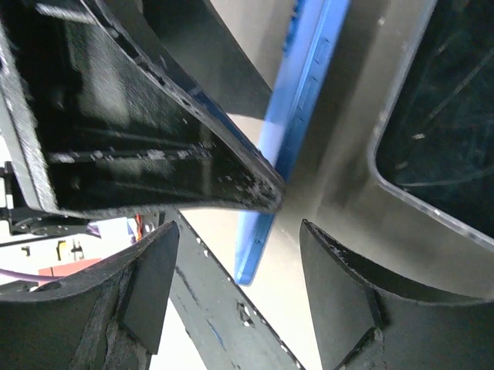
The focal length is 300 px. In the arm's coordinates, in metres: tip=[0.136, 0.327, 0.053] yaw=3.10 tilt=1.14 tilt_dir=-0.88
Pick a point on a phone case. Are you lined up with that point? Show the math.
Phone case: at (439, 100)
Going straight down, the gripper lands at: (241, 228)
Offset right in the image ≈ 0.073 m
Offset up in the image ≈ 0.056 m
Image right, in the arm's axes = (cos(yaw), sin(yaw)) = (cos(3.10), sin(3.10)) = (-0.999, 0.042)
Image up, in the arm's axes = (-sin(yaw), cos(yaw)) = (-0.042, -0.999)
Move = offset right * image right + offset up * image up = 0.073 * (-0.999, 0.042) + 0.056 * (-0.042, -0.999) = (-0.075, -0.053) m
Goal = tip + move = (0.136, 0.327) + (-0.075, -0.053) = (0.061, 0.274) m
Length of the move = sqrt((-0.075)^2 + (-0.053)^2) = 0.092 m
Lined up (within 0.02 m)? 0.092 >= 0.02, so no
